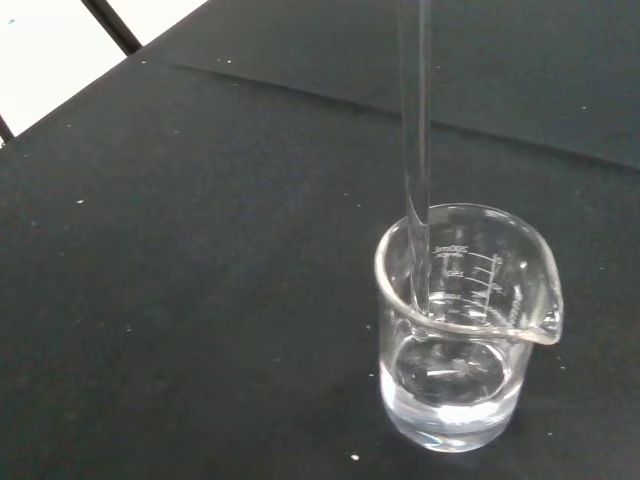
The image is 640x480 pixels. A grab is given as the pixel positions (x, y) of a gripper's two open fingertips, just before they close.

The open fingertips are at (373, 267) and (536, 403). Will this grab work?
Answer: Yes

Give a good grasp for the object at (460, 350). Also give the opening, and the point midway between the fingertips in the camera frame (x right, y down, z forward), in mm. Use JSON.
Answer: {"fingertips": [[354, 292], [575, 326]], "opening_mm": 90, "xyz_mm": [57, 28, 256]}

